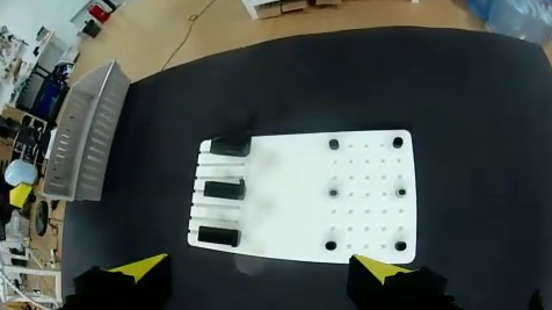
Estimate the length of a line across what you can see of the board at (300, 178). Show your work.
True span: about 15.7 cm
Edge pixels: (300, 133), (302, 260)
Span in the image = sqrt((302 - 300)^2 + (260 - 133)^2) = 127 px
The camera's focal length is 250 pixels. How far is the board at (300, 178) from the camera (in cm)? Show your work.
Depth = focal length * true span / span in the image = 250 * 15.7 / 127 = 30.9 cm
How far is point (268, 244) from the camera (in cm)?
29.1
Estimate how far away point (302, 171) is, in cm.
30.1
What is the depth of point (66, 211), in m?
0.489
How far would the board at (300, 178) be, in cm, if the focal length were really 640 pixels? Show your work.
Depth = focal length * true span / span in the image = 640 * 15.7 / 127 = 79.1 cm
